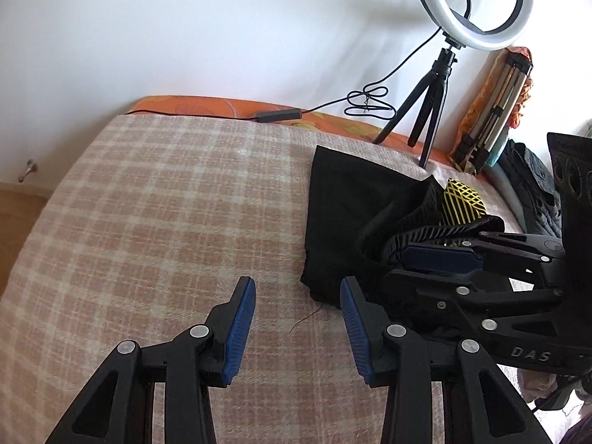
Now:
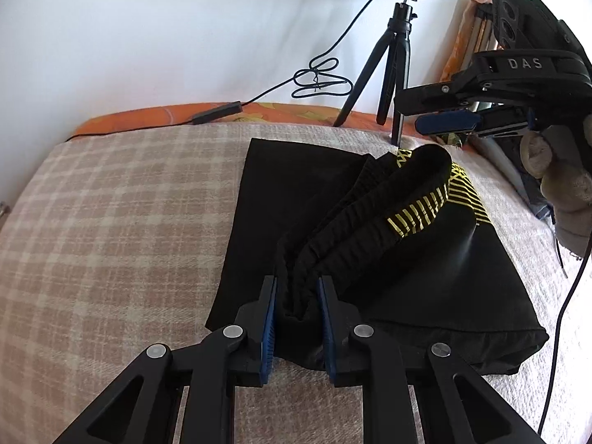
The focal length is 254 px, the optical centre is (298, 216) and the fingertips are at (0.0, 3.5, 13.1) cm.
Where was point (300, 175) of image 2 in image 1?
[355, 183]
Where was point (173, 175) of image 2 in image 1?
[249, 164]
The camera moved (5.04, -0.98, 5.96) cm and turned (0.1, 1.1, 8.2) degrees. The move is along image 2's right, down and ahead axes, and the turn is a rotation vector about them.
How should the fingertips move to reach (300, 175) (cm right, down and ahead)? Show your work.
Match in image 1: (355, 183)
Lens distortion: small
With the camera's turn undone = (355, 183) rotated by (-0.1, -1.1, -8.2) degrees = (345, 176)
Shift in x = 345 − 300 = 45 px
Pixels from centre = 345 − 298 = 47 px
Depth = (focal length × move right − pixels from centre × move ahead) ÷ shift = (254 × 5.04 − 47 × 5.96) ÷ 45 = (1280.16 − 280.12) ÷ 45 = 1000.04 ÷ 45 = 22.2 cm
Right of the camera = (x − centre x) × depth ÷ focal length = (300 − 298) × 22.2 ÷ 254 = 0.2 cm
Down from the camera = (y − centre y) × depth ÷ focal length = (175 − 216) × 22.2 ÷ 254 = -3.6 cm
Offset = (right, down, depth) − fingertips = (0.2, -3.6, 22.2) − (0.0, 3.5, 13.1) = (0.2, -7.1, 9.1) cm
Would closing now pinch that exact spot? no
